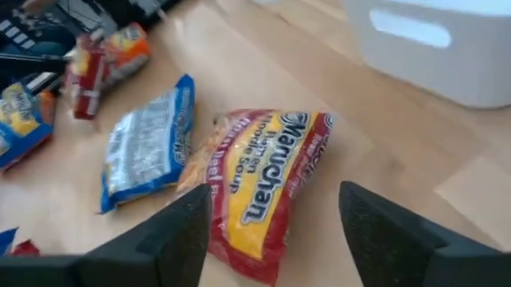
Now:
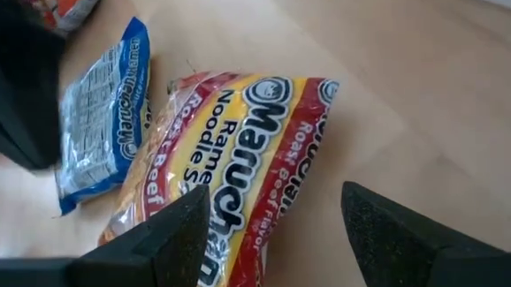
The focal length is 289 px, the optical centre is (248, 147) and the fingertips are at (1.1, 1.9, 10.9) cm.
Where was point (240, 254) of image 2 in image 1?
[274, 214]
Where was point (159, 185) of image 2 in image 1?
[220, 168]
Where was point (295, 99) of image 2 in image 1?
[311, 122]
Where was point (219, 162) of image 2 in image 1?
[265, 152]
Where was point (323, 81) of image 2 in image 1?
[326, 115]
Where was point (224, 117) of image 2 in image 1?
[267, 129]
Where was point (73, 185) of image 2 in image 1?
[127, 183]
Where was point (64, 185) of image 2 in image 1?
[117, 183]
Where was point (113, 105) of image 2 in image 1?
[170, 127]
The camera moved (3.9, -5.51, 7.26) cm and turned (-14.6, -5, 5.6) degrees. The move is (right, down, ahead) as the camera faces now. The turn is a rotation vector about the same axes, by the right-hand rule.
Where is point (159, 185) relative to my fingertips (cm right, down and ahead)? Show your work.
In image 1: (220, 168)
Lens distortion: small
With the camera's turn undone = (220, 168) rotated by (14.6, 5, -5.6) degrees = (244, 95)
Disparity in y = 95 - 185 = -90 px
Pixels from centre = 95 - 147 = -52 px
Depth = (focal length · move down - pixels from centre · move ahead) / disparity = (289 · (-5.51) - (-52) · 7.26) / (-90) = (-1592.39 - (-377.52)) / (-90) = -1214.87 / (-90) = 13.5 cm
Right of the camera = (x - centre x) · depth / focal length = (159 - 248) · 13.5 / 289 = -4.2 cm
Down from the camera = (y - centre y) · depth / focal length = (185 - 147) · 13.5 / 289 = 1.8 cm
From the fingertips = (right, down, depth) - fingertips = (-4.2, 1.8, 13.5) - (1.1, 1.9, 10.9) = (-5.3, -0.1, 2.6) cm
Is that point where the fingertips would close? no
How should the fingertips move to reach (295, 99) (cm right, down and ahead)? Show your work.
In image 1: (311, 122)
Lens distortion: small
With the camera's turn undone = (311, 122) rotated by (14.6, 5, -5.6) degrees = (336, 35)
Disparity in y = 35 - 99 = -64 px
Pixels from centre = 35 - 147 = -112 px
Depth = (focal length · move down - pixels from centre · move ahead) / disparity = (289 · (-5.51) - (-112) · 7.26) / (-64) = (-1592.39 - (-813.12)) / (-64) = -779.27 / (-64) = 12.2 cm
Right of the camera = (x - centre x) · depth / focal length = (295 - 248) · 12.2 / 289 = 2.0 cm
Down from the camera = (y - centre y) · depth / focal length = (99 - 147) · 12.2 / 289 = -2.0 cm
From the fingertips = (right, down, depth) - fingertips = (2.0, -2.0, 12.2) - (1.1, 1.9, 10.9) = (0.9, -3.9, 1.3) cm
Is that point where the fingertips would close? no
